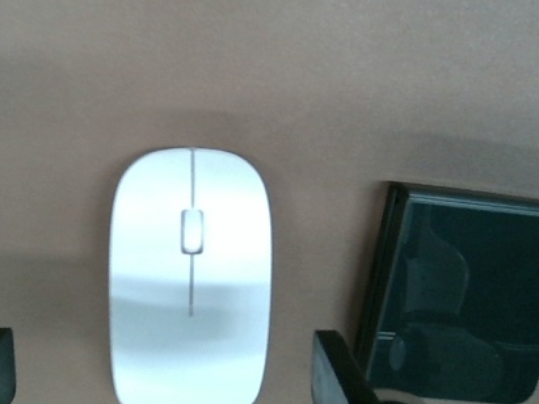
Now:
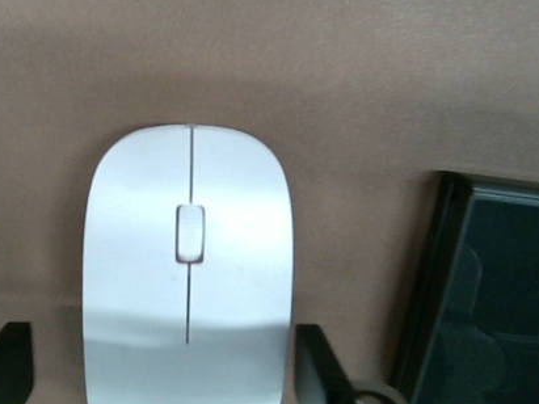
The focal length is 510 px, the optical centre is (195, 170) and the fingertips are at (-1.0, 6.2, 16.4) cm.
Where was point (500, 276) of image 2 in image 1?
[432, 263]
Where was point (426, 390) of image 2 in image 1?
[379, 356]
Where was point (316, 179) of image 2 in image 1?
[290, 188]
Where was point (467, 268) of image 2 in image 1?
[406, 257]
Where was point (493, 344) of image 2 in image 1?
[429, 319]
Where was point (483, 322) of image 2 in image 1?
[420, 301]
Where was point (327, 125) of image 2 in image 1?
[297, 146]
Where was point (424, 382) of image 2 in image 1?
[376, 350]
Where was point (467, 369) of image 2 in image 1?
[410, 340]
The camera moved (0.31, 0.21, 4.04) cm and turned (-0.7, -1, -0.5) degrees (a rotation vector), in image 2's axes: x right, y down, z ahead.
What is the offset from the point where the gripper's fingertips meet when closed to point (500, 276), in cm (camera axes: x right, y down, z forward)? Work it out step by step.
In image 1: (432, 263)
Lens distortion: small
With the camera's turn undone = (432, 263) rotated by (0.7, 1, 0.5) degrees = (442, 259)
Disparity in x = 442 − 500 = -58 px
Pixels from centre = 442 − 195 = 247 px
Depth = (focal length × move right − pixels from centre × move ahead) ÷ disparity = (510 × 0.31 − 247 × 4.04) ÷ (-58) = (158.1 − 997.88) ÷ (-58) = -839.78 ÷ (-58) = 14.5 cm
Right of the camera = (x − centre x) × depth ÷ focal length = (500 − 195) × 14.5 ÷ 510 = 8.7 cm
Down from the camera = (y − centre y) × depth ÷ focal length = (276 − 170) × 14.5 ÷ 510 = 3.0 cm
Offset = (right, down, depth) − fingertips = (8.7, 3.0, 14.5) − (-1.0, 6.2, 16.4) = (9.7, -3.2, -1.9) cm
Would the fingertips close on that exact spot? no
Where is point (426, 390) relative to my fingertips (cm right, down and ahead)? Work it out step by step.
In image 1: (379, 356)
Lens distortion: small
With the camera's turn undone = (379, 356) rotated by (0.7, 1, 0.5) degrees = (387, 352)
Disparity in x = 387 − 426 = -39 px
Pixels from centre = 387 − 195 = 192 px
Depth = (focal length × move right − pixels from centre × move ahead) ÷ disparity = (510 × 0.31 − 192 × 4.04) ÷ (-39) = (158.1 − 775.68) ÷ (-39) = -617.58 ÷ (-39) = 15.8 cm
Right of the camera = (x − centre x) × depth ÷ focal length = (426 − 195) × 15.8 ÷ 510 = 7.2 cm
Down from the camera = (y − centre y) × depth ÷ focal length = (390 − 170) × 15.8 ÷ 510 = 6.8 cm
Offset = (right, down, depth) − fingertips = (7.2, 6.8, 15.8) − (-1.0, 6.2, 16.4) = (8.2, 0.6, -0.6) cm
Would the fingertips close on that exact spot? no
